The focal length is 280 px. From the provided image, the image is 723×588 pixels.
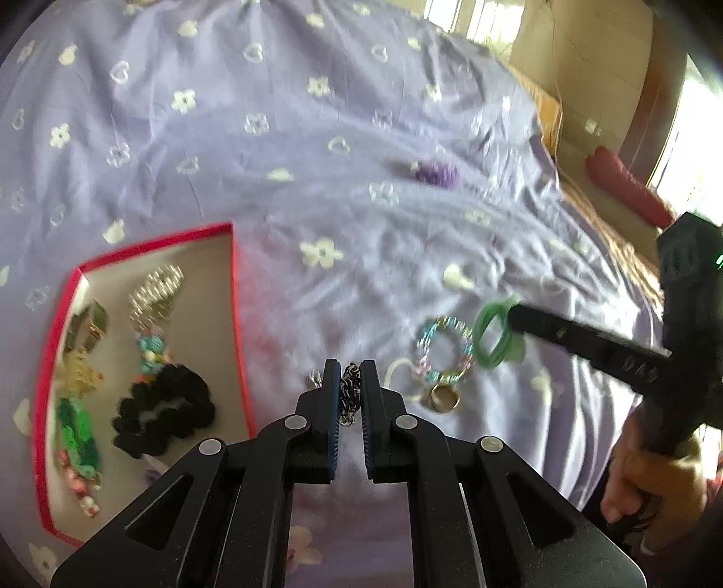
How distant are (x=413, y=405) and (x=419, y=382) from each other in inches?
0.81

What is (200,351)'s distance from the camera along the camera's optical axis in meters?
0.20

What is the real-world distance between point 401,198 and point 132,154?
43.3 centimetres

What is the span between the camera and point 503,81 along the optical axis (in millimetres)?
485

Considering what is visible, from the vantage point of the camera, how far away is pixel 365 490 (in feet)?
0.47

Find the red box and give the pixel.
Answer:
[232,318]

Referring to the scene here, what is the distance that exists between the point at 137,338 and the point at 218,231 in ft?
0.43

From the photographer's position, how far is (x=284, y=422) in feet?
0.26

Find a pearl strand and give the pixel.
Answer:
(153,294)

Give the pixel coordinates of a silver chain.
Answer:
(349, 393)

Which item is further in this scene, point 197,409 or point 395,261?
point 395,261

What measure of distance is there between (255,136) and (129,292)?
1.042ft

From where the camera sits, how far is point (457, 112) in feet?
1.60

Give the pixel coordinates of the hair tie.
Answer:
(490, 332)

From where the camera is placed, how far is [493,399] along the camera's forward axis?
7.51 inches

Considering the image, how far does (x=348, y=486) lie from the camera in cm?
14.5

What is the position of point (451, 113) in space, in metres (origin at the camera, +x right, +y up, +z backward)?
(0.226, 0.405, -0.486)

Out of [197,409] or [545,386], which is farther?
[545,386]

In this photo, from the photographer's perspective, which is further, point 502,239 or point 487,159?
point 487,159

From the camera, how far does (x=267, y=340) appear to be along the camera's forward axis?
211mm

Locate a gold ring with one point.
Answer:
[443, 398]

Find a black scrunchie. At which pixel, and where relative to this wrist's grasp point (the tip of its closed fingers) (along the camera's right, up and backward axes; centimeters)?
(165, 409), offset (-12.0, -3.9, -1.4)

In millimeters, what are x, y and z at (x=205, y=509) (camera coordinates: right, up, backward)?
(-33, -49, -45)
